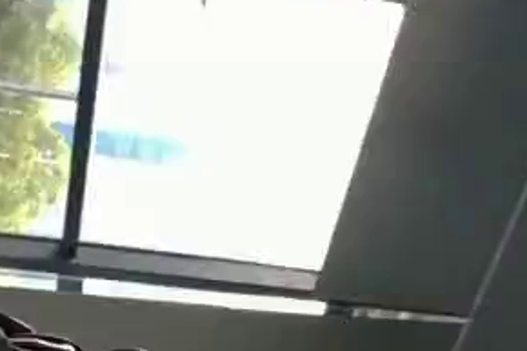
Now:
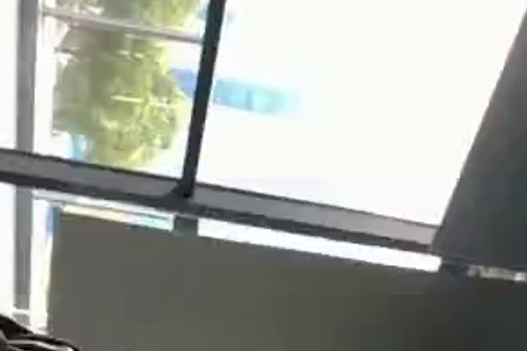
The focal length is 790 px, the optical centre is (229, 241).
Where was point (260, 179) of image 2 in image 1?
[145, 233]
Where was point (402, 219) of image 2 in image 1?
[285, 267]
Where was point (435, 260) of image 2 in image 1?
[320, 305]
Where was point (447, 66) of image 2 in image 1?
[320, 116]
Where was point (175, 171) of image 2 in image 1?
[55, 232]
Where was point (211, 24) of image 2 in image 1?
[86, 81]
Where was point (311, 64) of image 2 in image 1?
[189, 118]
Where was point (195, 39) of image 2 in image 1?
[71, 96]
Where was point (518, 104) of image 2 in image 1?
[389, 150]
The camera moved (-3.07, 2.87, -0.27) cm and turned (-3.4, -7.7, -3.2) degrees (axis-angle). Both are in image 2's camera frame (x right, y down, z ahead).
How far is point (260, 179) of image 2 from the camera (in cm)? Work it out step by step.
Match in image 1: (145, 233)
Lens distortion: small
Corrected for the turn = (145, 233) rotated by (3.4, 7.7, 3.2) degrees = (253, 184)
Shift in x = 253 - 260 = -7 px, too small to triangulate
Depth ≈ 353.7 cm
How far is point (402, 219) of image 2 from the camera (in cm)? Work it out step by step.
Match in image 1: (285, 267)
Lens distortion: small
Corrected for the turn = (285, 267) rotated by (3.4, 7.7, 3.2) degrees = (393, 226)
Shift in x = 393 - 402 = -9 px, too small to triangulate
Depth ≈ 355.1 cm
